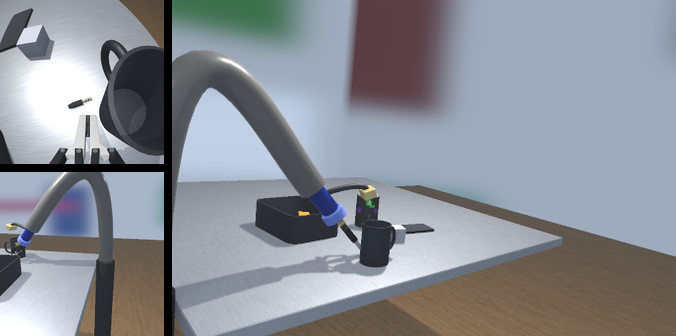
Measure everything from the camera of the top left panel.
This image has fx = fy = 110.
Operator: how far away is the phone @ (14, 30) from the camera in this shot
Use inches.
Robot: About 9 inches.
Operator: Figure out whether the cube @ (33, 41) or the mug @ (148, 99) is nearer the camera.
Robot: The mug.
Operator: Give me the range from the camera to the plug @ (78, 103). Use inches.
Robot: About 6 inches.
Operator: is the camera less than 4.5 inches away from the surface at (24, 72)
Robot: No.
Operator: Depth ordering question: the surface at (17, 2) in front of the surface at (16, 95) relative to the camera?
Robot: No.
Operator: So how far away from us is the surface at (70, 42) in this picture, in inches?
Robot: About 8 inches.
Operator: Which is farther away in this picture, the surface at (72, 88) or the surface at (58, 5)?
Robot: The surface at (58, 5).
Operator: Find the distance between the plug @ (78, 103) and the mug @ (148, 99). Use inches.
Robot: About 4 inches.
